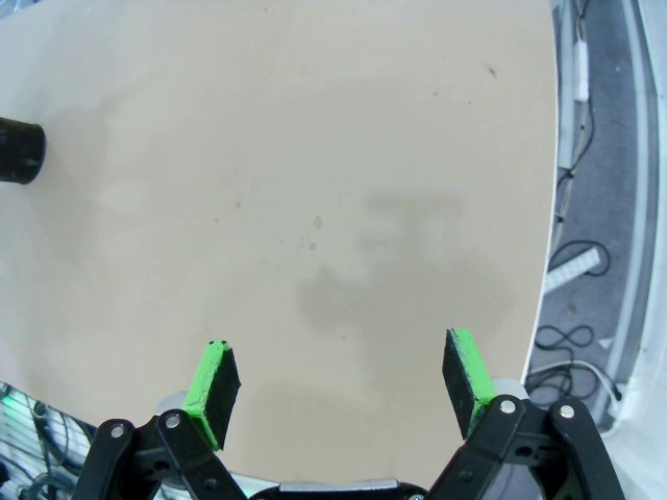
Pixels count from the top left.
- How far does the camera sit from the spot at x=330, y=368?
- 357 millimeters
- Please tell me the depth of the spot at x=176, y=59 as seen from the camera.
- 342 millimeters
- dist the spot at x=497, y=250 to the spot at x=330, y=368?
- 197 millimeters
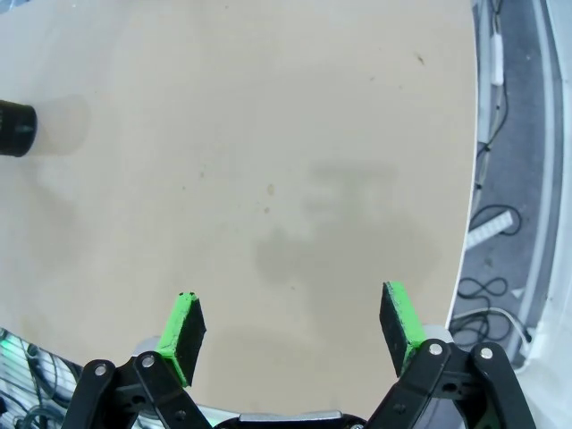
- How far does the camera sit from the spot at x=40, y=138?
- 357 millimeters
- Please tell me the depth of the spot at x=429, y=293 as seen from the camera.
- 346 millimeters
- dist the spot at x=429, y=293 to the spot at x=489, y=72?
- 1227 millimeters
